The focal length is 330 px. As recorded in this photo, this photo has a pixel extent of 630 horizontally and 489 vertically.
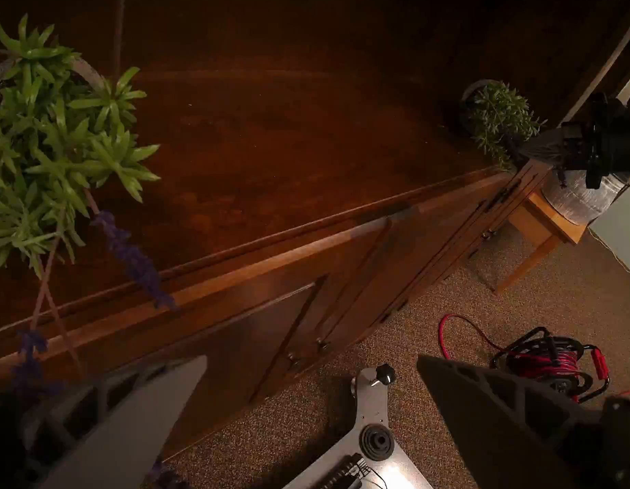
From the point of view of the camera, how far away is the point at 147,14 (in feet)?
1.080

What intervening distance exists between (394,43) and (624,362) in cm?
221.9

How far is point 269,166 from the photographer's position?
331 mm

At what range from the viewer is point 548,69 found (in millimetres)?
528

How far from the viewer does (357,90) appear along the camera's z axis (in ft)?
1.804

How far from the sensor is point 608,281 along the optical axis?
2175 mm

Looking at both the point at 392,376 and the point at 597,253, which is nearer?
the point at 392,376

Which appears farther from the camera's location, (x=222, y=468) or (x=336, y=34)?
(x=222, y=468)

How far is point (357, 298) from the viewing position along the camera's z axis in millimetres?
545

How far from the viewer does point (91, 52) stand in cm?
31.9

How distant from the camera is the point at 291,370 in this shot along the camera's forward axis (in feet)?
2.316

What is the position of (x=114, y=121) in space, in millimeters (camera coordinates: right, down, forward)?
(-107, -67, 168)

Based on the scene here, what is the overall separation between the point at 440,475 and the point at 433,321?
57.3 cm

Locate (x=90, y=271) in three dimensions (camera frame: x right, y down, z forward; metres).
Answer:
(-0.143, 0.016, 0.198)

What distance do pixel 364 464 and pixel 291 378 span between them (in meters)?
0.296

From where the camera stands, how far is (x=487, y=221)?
0.830m

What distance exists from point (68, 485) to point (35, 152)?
137 millimetres

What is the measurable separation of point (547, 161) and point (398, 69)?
369 millimetres

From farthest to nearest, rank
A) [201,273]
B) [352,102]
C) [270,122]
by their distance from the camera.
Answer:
[352,102]
[270,122]
[201,273]

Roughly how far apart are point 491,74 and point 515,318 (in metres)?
1.285

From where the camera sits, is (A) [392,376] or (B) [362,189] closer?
(B) [362,189]

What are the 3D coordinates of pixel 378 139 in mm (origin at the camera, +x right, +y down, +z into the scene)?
(87, -142, 452)

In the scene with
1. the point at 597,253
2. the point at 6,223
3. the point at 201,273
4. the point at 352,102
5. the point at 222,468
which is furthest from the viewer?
the point at 597,253
